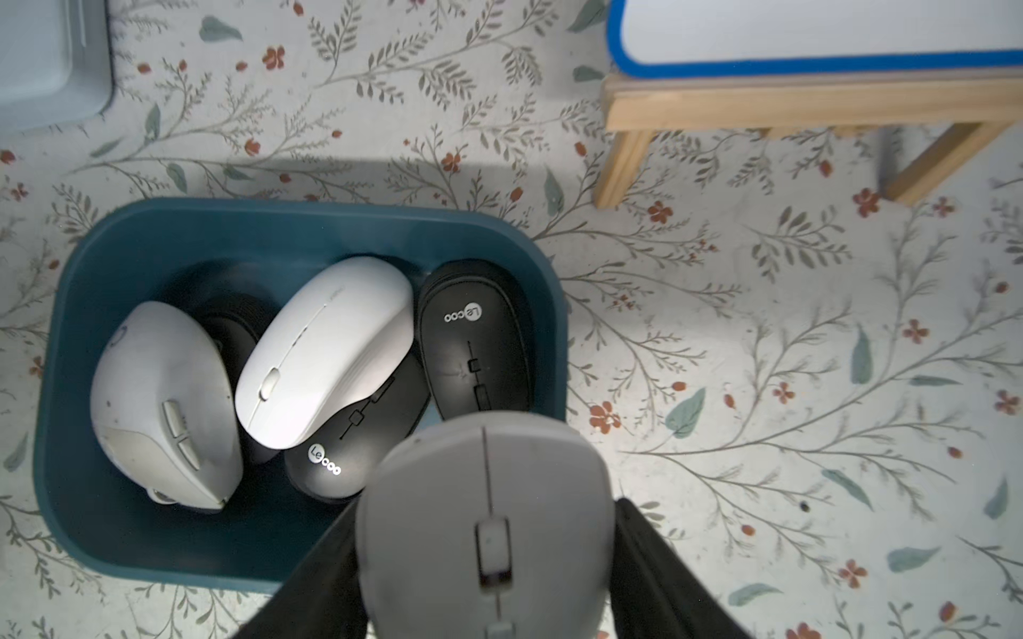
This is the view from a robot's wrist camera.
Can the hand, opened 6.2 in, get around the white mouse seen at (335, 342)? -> Yep.
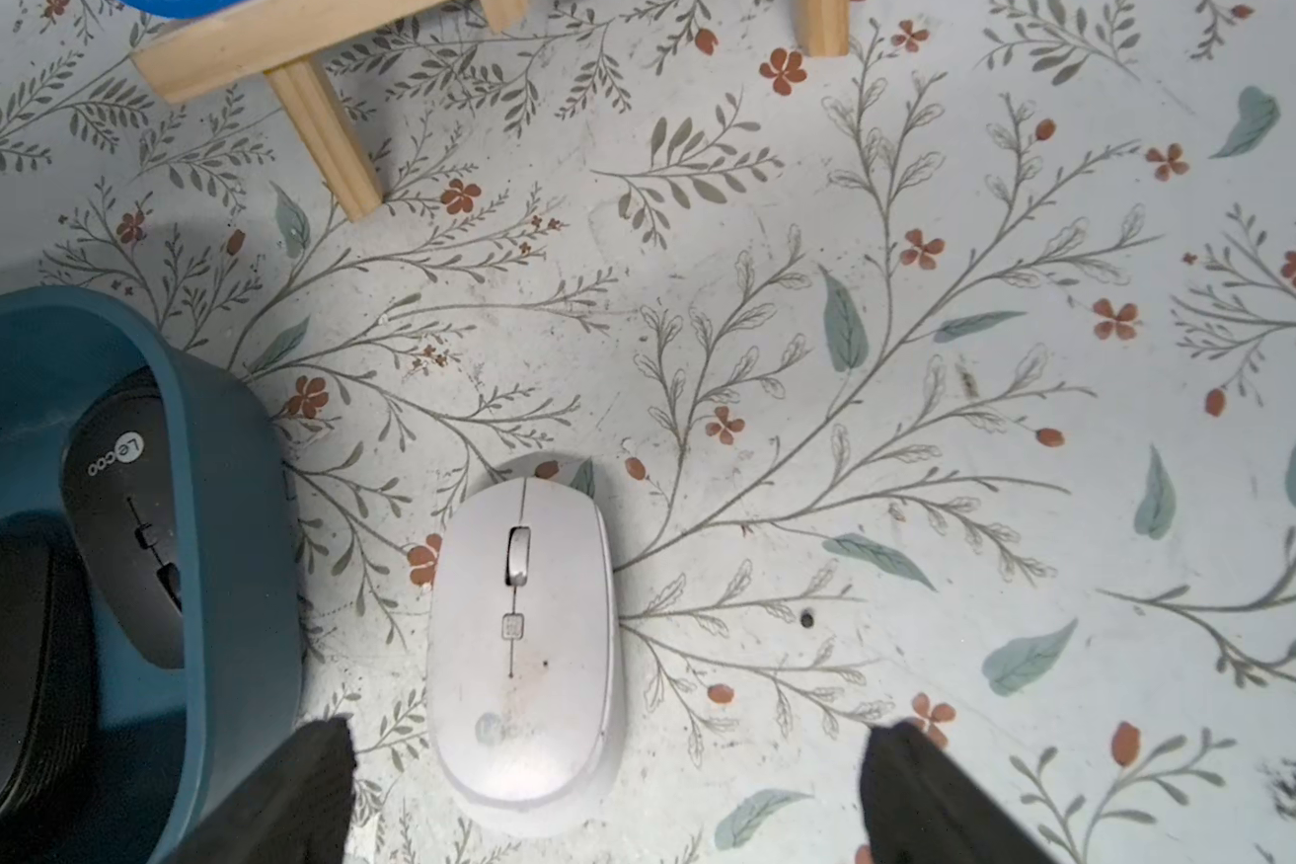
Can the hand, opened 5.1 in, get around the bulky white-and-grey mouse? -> Yep.
